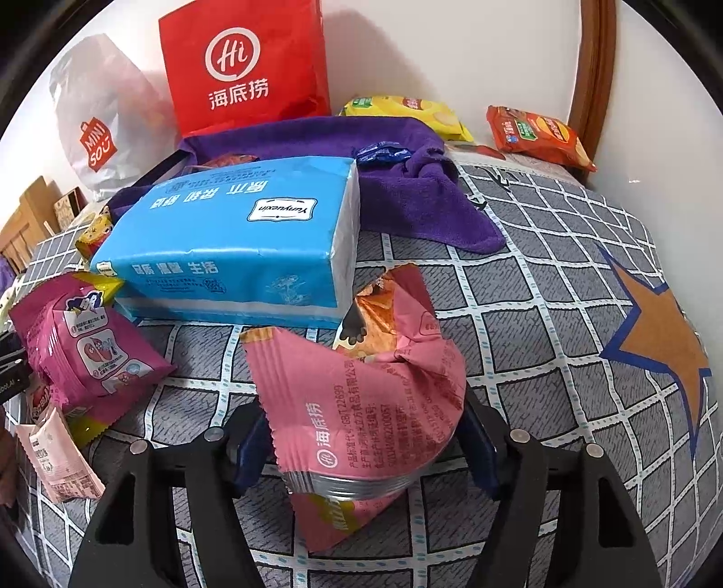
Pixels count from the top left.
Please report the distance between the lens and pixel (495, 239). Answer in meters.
about 0.17 m

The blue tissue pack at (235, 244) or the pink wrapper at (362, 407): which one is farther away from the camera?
the blue tissue pack

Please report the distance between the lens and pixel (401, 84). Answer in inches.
about 14 in

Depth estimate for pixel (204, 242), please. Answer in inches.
about 4 in

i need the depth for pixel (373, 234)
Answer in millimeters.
about 183 mm

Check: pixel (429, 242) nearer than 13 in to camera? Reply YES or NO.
YES

